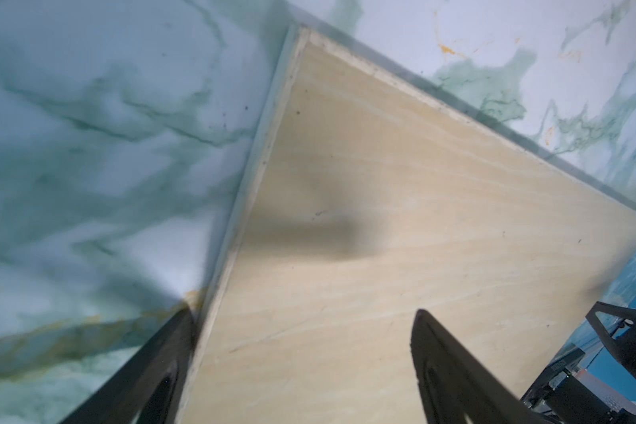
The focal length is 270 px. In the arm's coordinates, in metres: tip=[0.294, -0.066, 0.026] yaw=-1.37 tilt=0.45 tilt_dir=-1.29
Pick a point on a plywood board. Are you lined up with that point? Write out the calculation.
Plywood board: pixel (400, 213)
Going straight down, the gripper lands at: (283, 297)
Gap right in the image ~ 0.054 m
Gap up in the image ~ 0.023 m
Image right, in the arm's axes = (cos(yaw), sin(yaw)) = (cos(-1.37), sin(-1.37)) = (0.199, -0.980)
Image up, in the arm's axes = (-sin(yaw), cos(yaw)) = (0.980, 0.199)
Move = gap right * image right + gap up * image up = 0.054 * (0.199, -0.980) + 0.023 * (0.980, 0.199) = (0.033, -0.048) m
New position = tip + move = (0.294, -0.066) + (0.033, -0.048) = (0.327, -0.114) m
Distance to move = sqrt(0.033**2 + (-0.048)**2) = 0.058 m
Lined up (within 0.02 m)? 0.058 >= 0.02, so no
